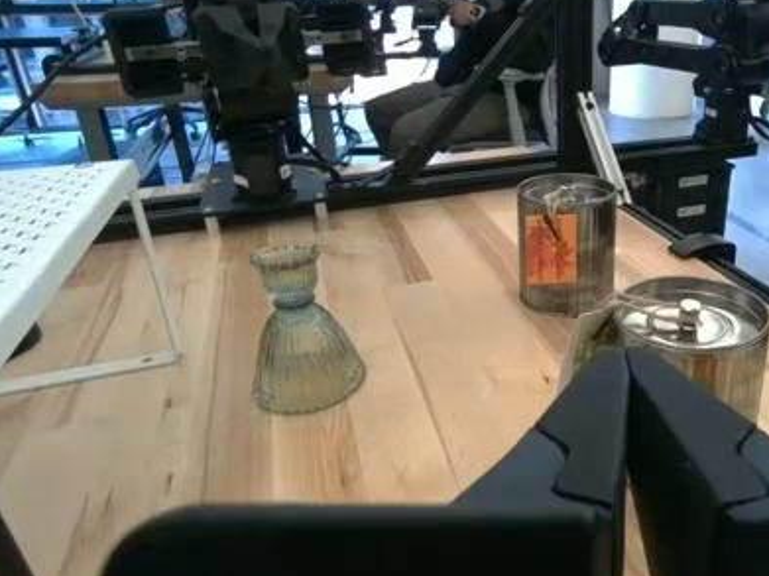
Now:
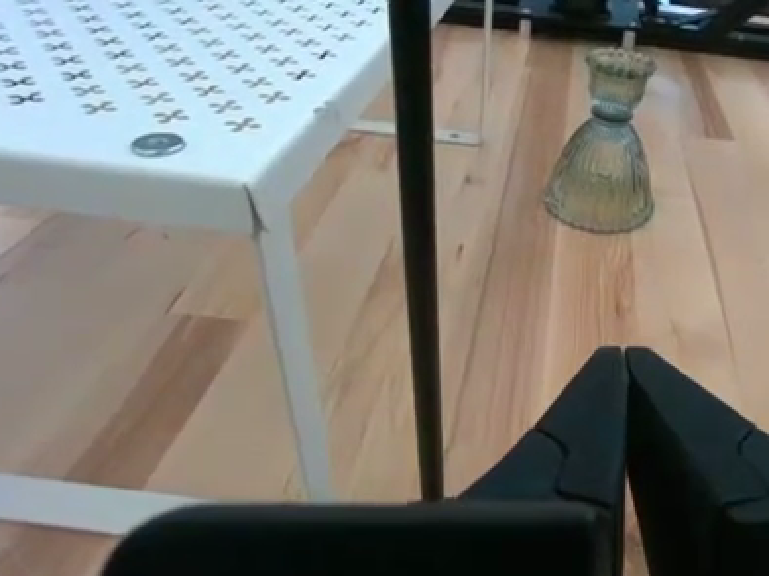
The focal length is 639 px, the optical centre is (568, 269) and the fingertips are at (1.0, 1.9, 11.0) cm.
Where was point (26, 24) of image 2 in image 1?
out of view
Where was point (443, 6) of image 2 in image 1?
[75, 256]
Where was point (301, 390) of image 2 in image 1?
out of view
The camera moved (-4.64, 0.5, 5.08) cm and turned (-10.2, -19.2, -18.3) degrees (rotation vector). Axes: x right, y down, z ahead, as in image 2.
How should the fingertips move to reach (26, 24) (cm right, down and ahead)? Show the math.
In image 1: out of view, so can't triangulate
Depth by eye ~ 19.7 cm
Right of the camera ~ -17.0 cm
Down from the camera ~ -7.7 cm
Offset = (right, down, depth) - fingertips = (-17.0, -7.7, 19.7) - (1.0, 1.9, 11.0) = (-18.0, -9.6, 8.7) cm
Would the fingertips close on that exact spot? no
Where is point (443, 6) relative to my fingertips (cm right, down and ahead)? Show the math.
In image 1: (75, 256)
Lens distortion: too large to triangulate
Depth by eye ~ 27.3 cm
Right of the camera = (x - centre x) * depth / focal length = (443 - 568) * 27.3 / 639 = -5.3 cm
Down from the camera = (y - centre y) * depth / focal length = (6 - 269) * 27.3 / 639 = -11.2 cm
Offset = (right, down, depth) - fingertips = (-5.3, -11.2, 27.3) - (1.0, 1.9, 11.0) = (-6.3, -13.1, 16.3) cm
Would the fingertips close on that exact spot? no
